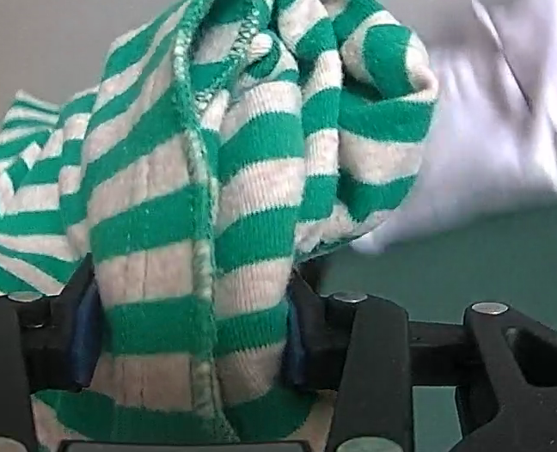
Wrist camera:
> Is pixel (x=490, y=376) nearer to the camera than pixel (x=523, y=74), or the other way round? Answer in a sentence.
Comparing pixel (x=523, y=74) with pixel (x=490, y=376), the nearer to the camera is pixel (x=490, y=376).
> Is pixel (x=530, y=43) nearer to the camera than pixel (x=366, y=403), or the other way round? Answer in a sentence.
Comparing pixel (x=366, y=403) with pixel (x=530, y=43), the nearer to the camera is pixel (x=366, y=403).
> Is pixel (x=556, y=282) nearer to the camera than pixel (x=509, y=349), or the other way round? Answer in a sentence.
Comparing pixel (x=509, y=349) with pixel (x=556, y=282), the nearer to the camera is pixel (x=509, y=349).
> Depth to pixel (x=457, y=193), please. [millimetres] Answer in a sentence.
In this image, the depth of pixel (x=457, y=193) is roughly 401 mm.
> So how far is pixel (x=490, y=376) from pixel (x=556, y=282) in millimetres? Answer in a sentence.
In the real scene, pixel (x=490, y=376) and pixel (x=556, y=282) are separated by 276 mm, point to point.
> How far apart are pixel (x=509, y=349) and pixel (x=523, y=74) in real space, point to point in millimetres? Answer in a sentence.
Between pixel (x=509, y=349) and pixel (x=523, y=74), the distance is 300 mm.
